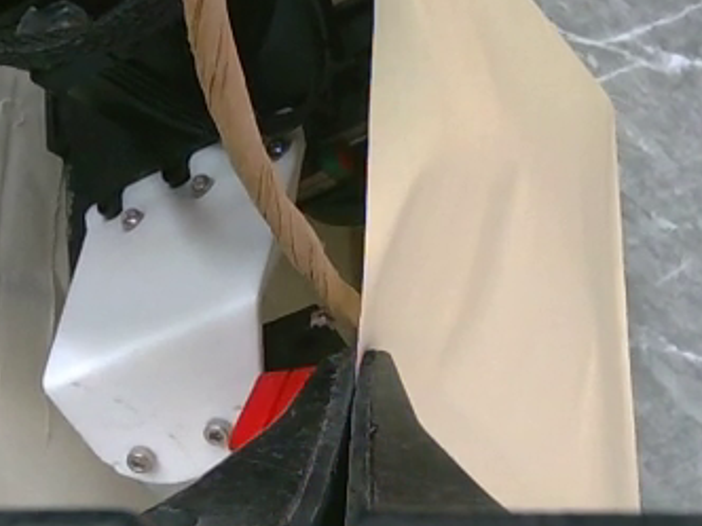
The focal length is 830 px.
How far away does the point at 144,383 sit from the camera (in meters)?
0.171

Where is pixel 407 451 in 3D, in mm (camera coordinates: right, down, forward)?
(7, 22, 97)

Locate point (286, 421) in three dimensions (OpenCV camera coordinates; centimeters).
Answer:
(-0.8, 2.1, 10.8)

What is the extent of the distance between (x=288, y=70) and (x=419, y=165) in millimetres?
36

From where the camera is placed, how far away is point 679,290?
1.546 ft

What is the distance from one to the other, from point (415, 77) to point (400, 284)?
5.2 cm

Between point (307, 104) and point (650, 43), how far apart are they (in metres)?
0.387

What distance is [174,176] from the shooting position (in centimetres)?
19.1

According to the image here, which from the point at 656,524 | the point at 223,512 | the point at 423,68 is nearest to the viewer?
the point at 656,524

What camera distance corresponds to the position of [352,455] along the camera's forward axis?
0.098 meters

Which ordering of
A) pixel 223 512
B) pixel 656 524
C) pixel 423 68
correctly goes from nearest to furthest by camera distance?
pixel 656 524 → pixel 223 512 → pixel 423 68

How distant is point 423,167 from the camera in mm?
188

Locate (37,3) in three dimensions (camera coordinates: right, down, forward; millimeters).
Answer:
(-56, -46, 150)

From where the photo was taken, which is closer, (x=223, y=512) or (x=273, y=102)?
(x=223, y=512)

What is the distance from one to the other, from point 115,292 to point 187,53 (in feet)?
0.175

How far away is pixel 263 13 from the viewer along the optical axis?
0.591ft

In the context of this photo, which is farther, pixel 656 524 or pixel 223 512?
pixel 223 512

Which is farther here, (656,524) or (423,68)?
(423,68)

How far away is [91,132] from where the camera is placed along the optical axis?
211 mm

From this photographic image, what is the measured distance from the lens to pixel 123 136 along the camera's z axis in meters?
0.204

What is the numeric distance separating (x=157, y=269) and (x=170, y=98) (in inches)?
1.48

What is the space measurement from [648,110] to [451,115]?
331mm

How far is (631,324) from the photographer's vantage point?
463 millimetres
